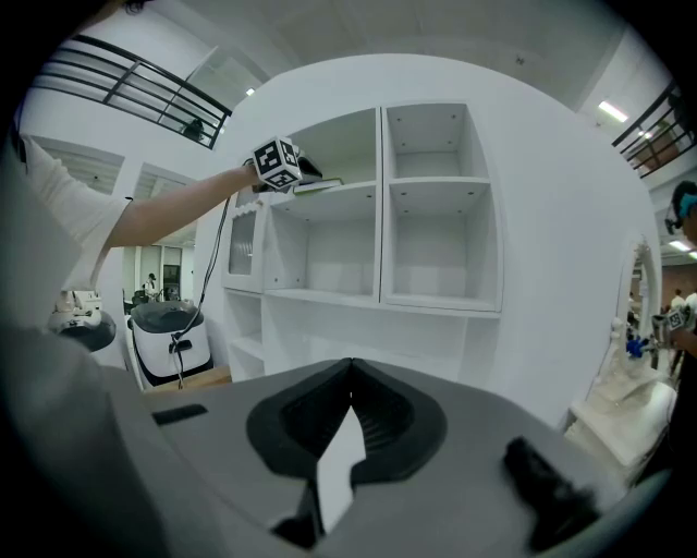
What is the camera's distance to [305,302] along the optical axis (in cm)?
75.5

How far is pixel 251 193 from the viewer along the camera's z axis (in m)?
0.583

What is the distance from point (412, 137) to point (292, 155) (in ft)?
1.691

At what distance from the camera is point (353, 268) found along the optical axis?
2.204 ft

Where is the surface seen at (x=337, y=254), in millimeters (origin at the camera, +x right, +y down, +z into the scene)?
(-56, -100, 697)

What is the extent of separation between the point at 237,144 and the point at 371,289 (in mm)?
1891

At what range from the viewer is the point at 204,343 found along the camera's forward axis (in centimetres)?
92.3

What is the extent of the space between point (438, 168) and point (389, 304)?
60.3cm

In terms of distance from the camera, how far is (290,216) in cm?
63.4

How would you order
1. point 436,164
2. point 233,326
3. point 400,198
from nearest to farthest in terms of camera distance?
1. point 400,198
2. point 436,164
3. point 233,326

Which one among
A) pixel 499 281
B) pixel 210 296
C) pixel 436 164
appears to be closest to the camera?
pixel 499 281

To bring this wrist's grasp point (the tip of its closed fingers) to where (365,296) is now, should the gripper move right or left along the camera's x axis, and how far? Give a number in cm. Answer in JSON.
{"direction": "right", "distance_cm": 5.4}

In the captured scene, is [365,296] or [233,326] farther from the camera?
[233,326]

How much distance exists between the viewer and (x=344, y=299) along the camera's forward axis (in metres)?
0.444

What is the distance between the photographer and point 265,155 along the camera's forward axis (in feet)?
0.810

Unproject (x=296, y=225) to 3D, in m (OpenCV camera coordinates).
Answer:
(-0.230, -0.228, 0.674)

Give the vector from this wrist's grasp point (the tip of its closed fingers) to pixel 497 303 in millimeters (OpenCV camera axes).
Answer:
(331, 4, 183)

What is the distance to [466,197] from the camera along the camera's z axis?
1.260 feet

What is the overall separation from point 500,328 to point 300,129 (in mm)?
915

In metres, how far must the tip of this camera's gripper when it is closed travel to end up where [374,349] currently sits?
0.598

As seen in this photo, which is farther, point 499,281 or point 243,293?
point 243,293

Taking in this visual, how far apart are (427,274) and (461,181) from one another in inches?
13.05

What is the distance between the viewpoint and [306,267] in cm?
75.4

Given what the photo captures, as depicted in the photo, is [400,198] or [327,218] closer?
[400,198]

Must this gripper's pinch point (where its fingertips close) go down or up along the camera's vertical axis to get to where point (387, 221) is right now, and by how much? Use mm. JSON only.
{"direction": "up", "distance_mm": 190}

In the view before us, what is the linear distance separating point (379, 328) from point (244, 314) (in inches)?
25.21

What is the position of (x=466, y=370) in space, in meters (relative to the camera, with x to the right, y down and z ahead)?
(0.392, 0.311, 0.442)
